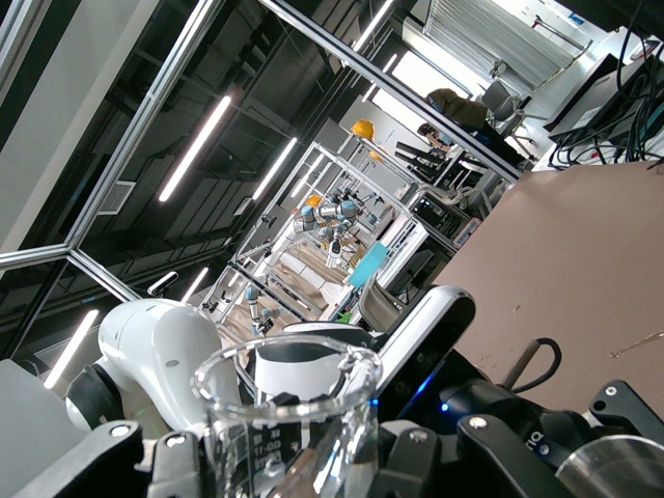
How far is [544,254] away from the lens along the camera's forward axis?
749mm

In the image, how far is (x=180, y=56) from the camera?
1331 millimetres

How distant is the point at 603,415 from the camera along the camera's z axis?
0.706 feet

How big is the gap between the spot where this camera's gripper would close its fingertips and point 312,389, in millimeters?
39

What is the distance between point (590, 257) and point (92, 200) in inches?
59.78

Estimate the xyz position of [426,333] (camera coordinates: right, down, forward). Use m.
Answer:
(0.059, 0.053, 0.254)

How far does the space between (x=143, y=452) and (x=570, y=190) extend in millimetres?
936

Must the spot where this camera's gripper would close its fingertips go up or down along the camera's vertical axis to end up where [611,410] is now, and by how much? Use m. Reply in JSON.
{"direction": "down", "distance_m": 0.026}

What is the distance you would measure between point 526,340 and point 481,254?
49.8 cm

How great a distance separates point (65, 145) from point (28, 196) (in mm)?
405

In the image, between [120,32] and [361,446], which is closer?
[361,446]

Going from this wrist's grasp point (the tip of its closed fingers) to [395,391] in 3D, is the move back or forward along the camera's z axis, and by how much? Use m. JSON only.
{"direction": "forward", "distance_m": 0.079}

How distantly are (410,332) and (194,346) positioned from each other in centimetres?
25.4

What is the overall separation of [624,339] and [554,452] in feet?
1.080

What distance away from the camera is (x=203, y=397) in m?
0.105

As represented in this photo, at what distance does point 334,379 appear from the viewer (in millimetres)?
129

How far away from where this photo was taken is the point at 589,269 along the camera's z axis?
58.9 cm

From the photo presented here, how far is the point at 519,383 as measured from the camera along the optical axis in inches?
21.75

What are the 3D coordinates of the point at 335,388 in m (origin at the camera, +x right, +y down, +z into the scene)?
(0.000, 0.044, 0.127)

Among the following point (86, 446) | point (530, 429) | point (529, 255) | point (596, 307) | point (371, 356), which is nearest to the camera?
point (86, 446)

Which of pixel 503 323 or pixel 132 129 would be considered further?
pixel 132 129

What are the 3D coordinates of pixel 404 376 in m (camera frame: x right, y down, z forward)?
(0.043, 0.077, 0.245)

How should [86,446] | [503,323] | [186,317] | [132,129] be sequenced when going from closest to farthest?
[86,446] < [186,317] < [503,323] < [132,129]

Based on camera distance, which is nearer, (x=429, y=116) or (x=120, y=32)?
(x=429, y=116)

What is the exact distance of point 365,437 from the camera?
0.104 metres

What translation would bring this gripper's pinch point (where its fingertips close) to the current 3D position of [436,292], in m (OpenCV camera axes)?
(0.081, -0.031, 0.115)

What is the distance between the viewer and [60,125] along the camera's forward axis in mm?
2491
